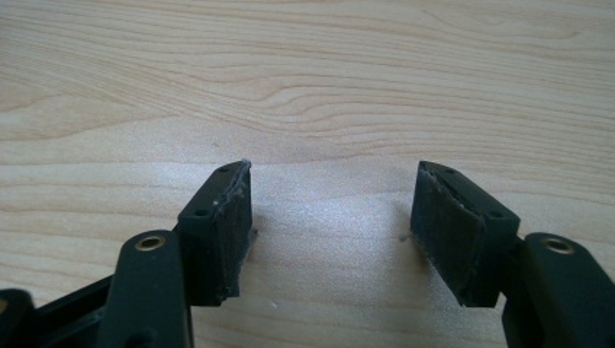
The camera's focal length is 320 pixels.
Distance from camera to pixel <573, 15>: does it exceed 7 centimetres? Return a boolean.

true

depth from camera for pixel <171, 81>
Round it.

14 centimetres

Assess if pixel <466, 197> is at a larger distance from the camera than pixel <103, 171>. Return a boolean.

false

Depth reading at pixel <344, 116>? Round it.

13 centimetres

